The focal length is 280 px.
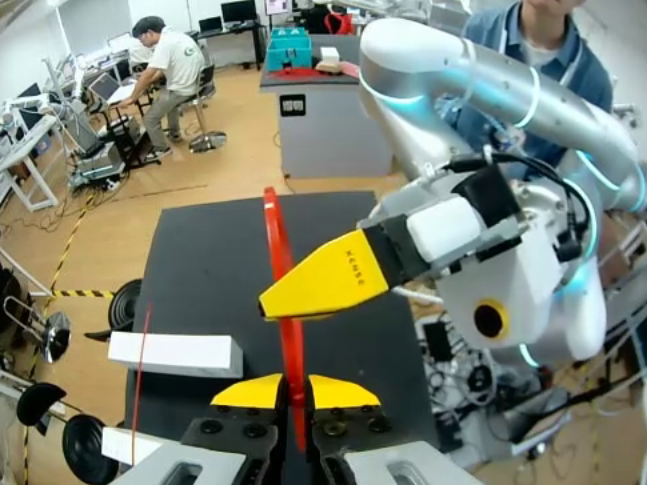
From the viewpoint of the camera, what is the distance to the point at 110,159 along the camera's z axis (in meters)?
1.910

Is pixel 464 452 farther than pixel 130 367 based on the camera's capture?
Yes

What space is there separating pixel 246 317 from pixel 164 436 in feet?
1.132

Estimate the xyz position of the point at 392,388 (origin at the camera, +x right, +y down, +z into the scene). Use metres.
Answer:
(0.154, 0.309, 0.535)

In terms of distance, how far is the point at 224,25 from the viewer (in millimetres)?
3112

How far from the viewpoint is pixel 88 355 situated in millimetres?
1161

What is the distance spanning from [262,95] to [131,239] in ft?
7.613

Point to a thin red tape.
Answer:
[276,211]

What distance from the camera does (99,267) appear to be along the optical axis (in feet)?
5.047

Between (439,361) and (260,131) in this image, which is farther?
(260,131)

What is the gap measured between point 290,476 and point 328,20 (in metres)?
4.166

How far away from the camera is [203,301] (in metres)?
0.635

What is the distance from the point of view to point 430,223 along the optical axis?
0.111 m

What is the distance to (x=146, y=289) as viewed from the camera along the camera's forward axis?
0.641 meters

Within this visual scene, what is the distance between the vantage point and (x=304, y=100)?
1555 millimetres

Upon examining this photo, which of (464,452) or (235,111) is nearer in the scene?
(464,452)

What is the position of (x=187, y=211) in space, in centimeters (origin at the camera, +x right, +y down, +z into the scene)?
(-42.6, -10.3, 81.6)

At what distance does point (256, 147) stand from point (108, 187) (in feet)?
4.739
